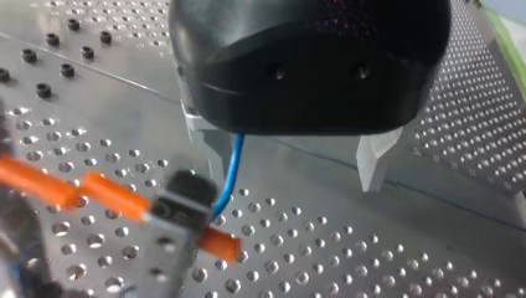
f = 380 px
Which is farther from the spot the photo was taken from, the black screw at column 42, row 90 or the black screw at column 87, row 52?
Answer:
the black screw at column 87, row 52
